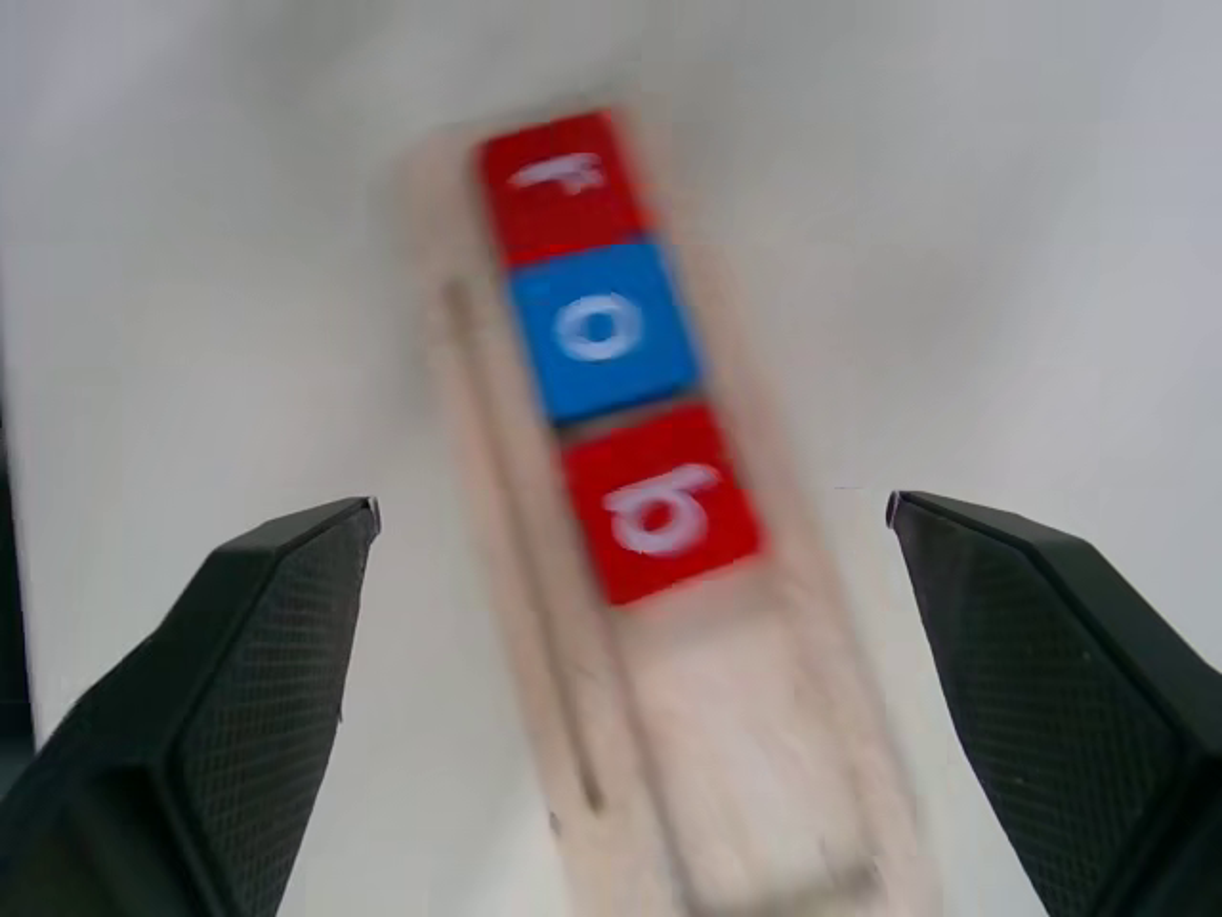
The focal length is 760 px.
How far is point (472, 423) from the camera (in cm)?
15.6
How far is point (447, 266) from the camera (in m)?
0.17
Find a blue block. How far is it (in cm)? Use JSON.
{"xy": [608, 344], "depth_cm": 14.9}
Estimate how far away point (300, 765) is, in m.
0.08
